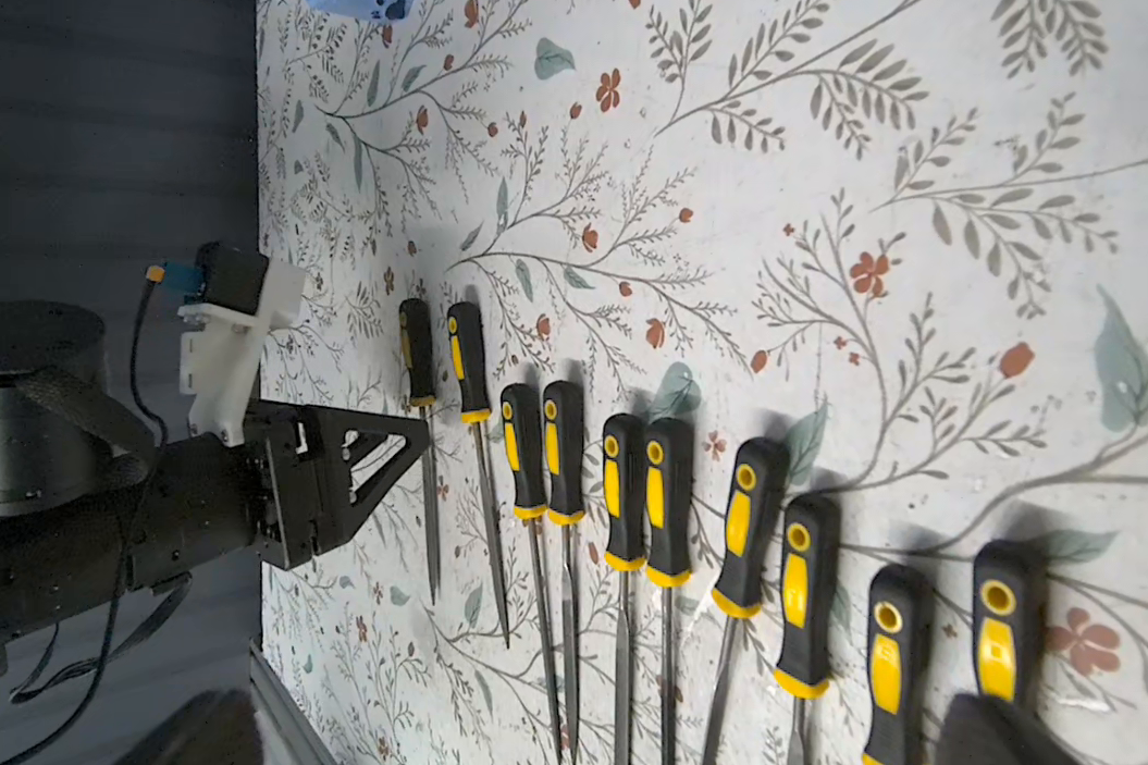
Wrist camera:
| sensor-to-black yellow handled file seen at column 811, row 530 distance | 23.5 centimetres. |
